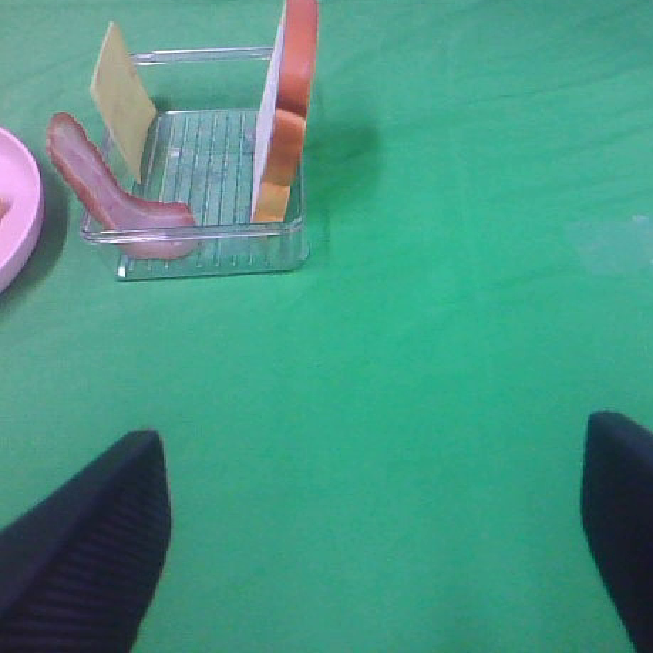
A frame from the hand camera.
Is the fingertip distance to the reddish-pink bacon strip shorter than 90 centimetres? Yes
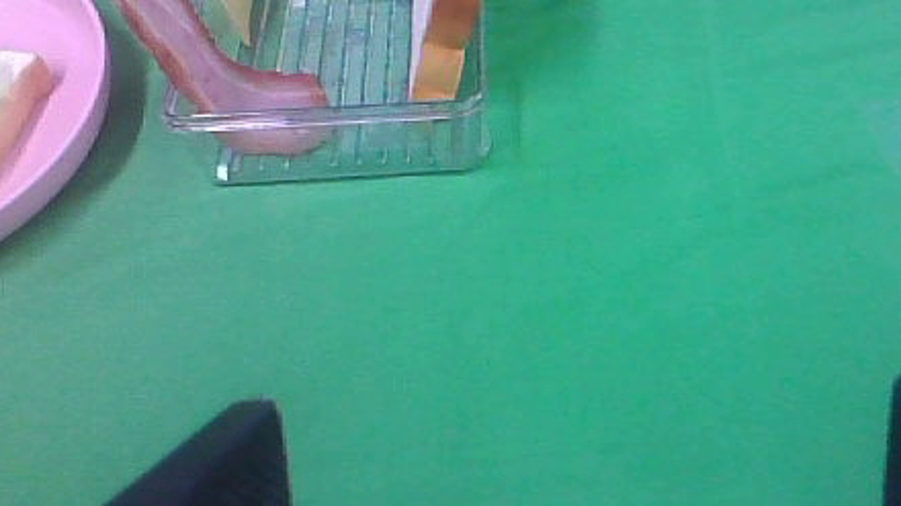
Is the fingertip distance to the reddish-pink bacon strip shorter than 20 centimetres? No
